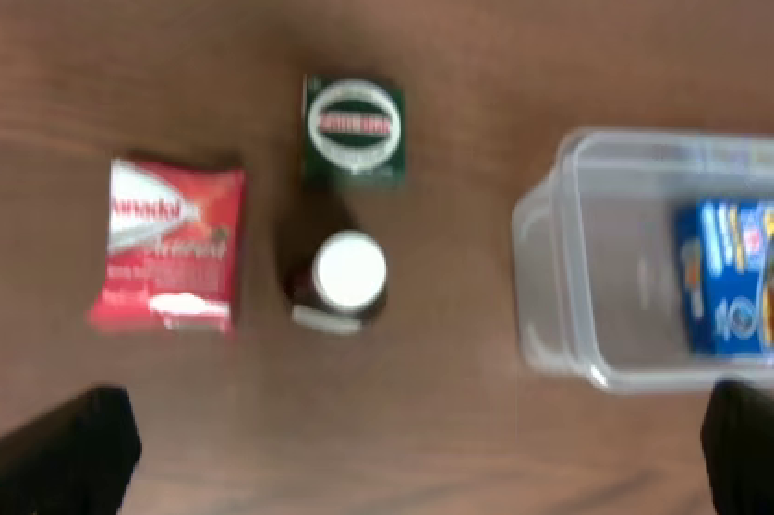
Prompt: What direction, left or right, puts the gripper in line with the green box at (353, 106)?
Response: left

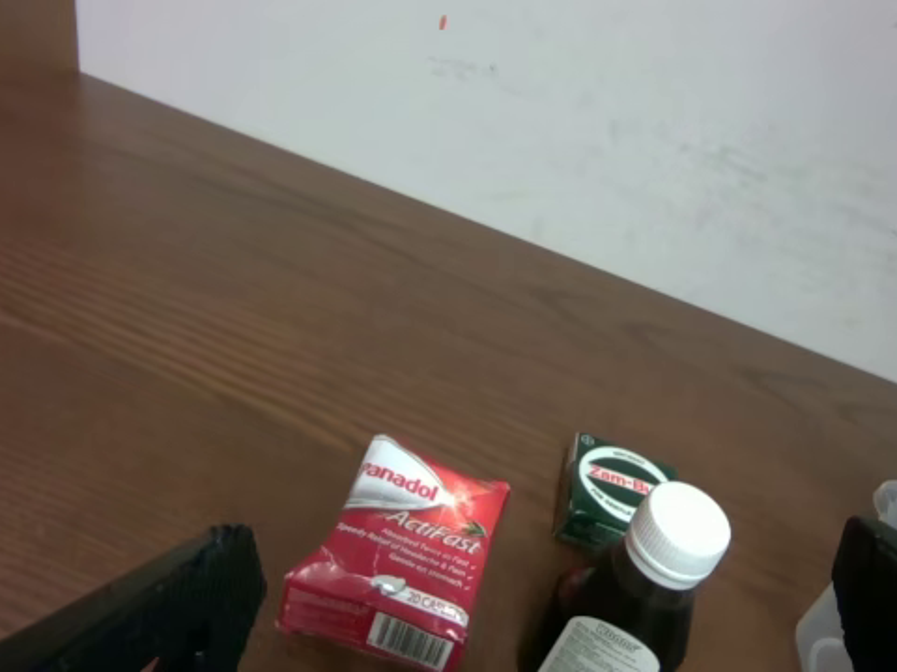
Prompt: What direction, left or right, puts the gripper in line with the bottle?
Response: right

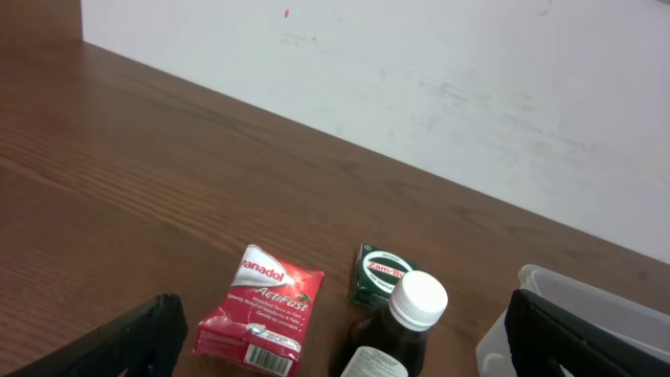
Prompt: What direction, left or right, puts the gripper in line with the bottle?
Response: right

